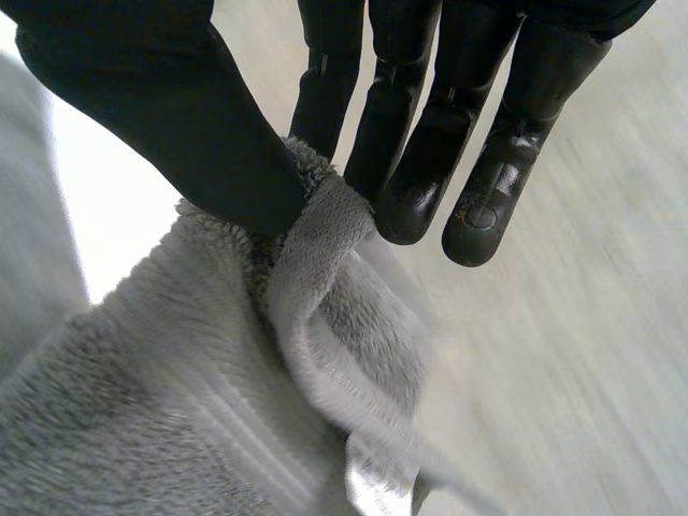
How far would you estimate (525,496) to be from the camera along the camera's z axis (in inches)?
20.18

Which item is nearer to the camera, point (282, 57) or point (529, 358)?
point (529, 358)

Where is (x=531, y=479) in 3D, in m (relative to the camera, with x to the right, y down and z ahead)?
(0.234, 0.276, 0.513)

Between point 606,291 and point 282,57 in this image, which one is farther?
point 282,57

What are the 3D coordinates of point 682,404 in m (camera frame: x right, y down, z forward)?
(0.387, 0.170, 0.475)

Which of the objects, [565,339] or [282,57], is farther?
[282,57]

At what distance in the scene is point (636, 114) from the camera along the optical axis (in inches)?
20.80

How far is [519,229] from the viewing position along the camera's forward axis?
55.8 cm

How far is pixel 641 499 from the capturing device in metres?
0.475

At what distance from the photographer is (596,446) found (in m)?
0.496

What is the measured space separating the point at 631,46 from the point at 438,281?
1.281ft

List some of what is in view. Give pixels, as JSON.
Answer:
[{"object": "towel", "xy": [192, 409]}]

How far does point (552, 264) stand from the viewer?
539 mm

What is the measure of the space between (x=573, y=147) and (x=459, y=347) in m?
0.301

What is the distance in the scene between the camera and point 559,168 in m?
0.551

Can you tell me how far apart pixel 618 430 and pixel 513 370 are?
0.129m

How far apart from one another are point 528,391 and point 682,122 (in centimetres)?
38.0

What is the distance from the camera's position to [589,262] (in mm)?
525
